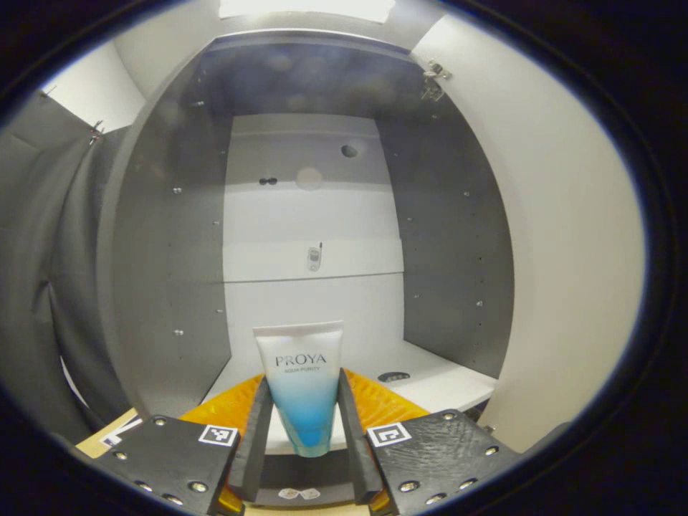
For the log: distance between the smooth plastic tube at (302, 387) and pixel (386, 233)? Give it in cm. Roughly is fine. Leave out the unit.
43
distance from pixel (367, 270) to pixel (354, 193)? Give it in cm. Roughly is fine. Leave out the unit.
19
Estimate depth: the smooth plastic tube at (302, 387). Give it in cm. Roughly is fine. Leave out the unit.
11
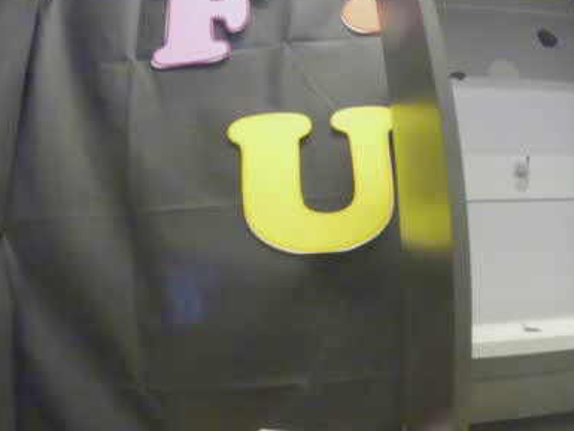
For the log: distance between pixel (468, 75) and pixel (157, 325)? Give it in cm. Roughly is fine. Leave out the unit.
33
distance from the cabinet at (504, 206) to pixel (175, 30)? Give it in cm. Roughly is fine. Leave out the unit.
35
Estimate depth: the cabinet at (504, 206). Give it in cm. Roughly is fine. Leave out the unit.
29
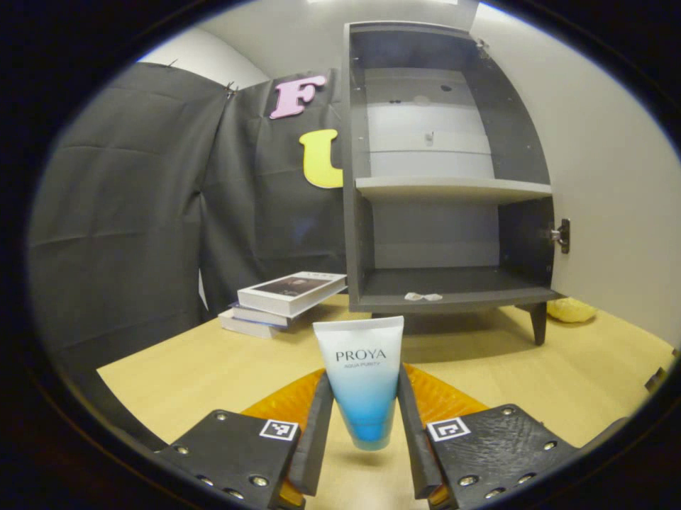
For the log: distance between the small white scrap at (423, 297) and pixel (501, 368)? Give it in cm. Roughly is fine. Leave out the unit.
11
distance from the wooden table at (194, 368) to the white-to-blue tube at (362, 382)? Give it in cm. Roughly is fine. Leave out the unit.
17
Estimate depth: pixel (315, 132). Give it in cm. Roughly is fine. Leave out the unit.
36
